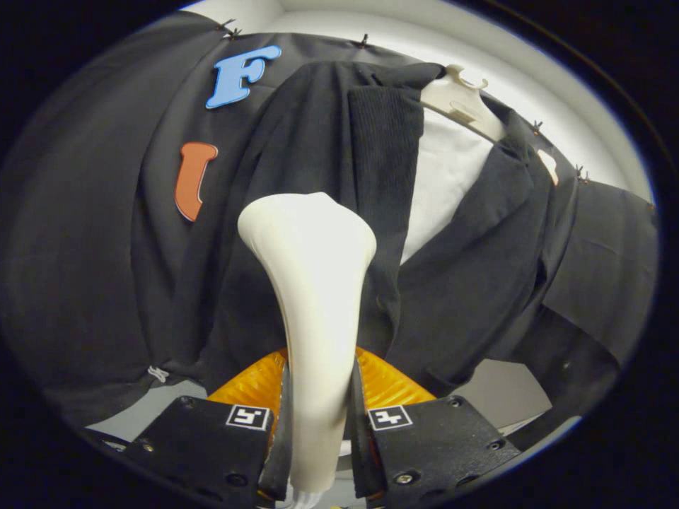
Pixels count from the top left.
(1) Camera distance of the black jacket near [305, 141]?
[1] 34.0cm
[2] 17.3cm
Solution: 2
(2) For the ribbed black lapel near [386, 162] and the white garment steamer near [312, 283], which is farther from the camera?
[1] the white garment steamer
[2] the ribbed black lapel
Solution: 2
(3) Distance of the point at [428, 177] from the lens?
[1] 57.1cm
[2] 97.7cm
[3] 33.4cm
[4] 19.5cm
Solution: 4
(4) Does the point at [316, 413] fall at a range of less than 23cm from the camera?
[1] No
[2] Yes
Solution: 2
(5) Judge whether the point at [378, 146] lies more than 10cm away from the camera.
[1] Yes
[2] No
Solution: 1
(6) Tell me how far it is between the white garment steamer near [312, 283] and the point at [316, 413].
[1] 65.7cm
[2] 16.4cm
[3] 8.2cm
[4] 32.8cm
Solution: 3
